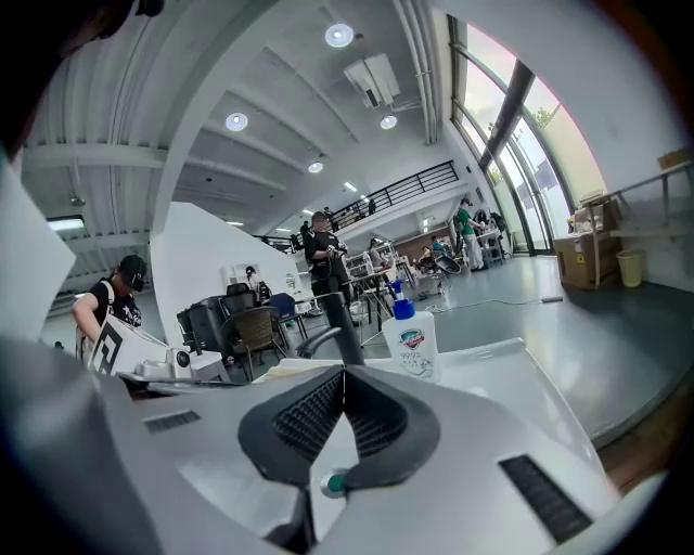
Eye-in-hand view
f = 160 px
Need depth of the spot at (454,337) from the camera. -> 1.11 metres
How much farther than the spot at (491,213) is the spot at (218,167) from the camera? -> 0.77 metres
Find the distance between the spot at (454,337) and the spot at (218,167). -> 7.11 metres
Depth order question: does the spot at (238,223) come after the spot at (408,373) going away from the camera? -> Yes
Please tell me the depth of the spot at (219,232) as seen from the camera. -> 3.26 metres
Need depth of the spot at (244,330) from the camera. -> 1.09 metres
